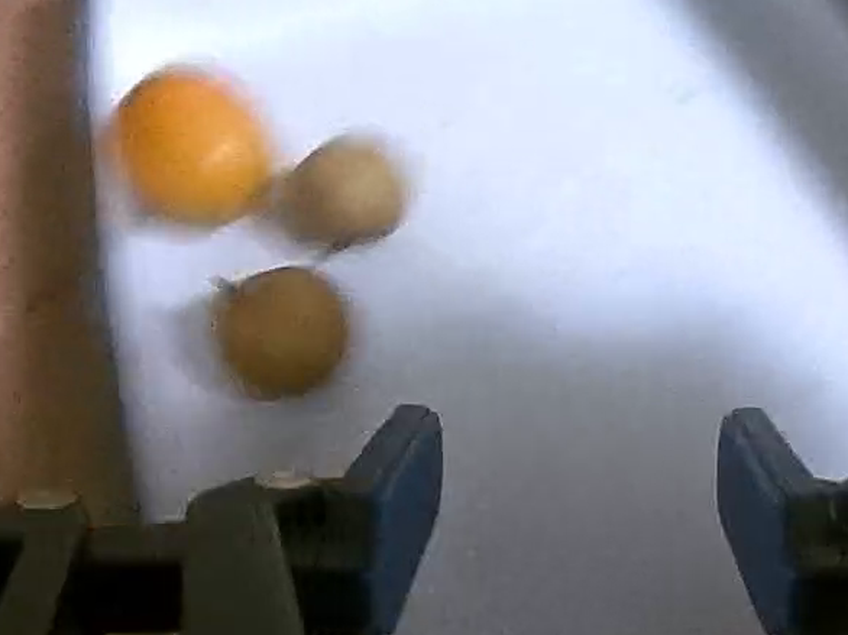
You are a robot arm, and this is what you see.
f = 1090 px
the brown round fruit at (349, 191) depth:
218 mm
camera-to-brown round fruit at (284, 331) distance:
186 mm
